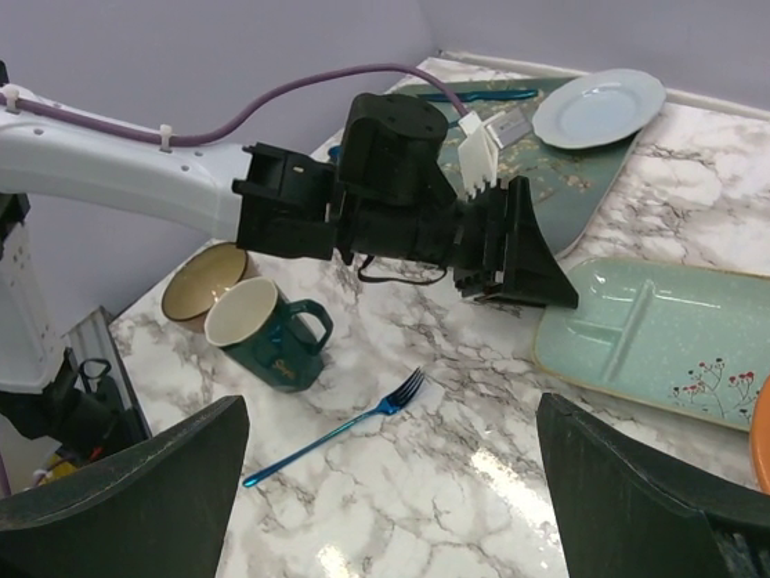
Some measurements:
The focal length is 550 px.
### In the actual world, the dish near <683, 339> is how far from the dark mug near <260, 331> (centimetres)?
about 36.8 centimetres

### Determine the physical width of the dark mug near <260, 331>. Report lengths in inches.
about 3.1 inches

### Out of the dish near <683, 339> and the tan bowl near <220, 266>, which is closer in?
the dish

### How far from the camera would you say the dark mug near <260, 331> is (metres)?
about 0.501 metres

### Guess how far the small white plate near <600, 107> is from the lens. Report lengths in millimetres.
about 648 millimetres

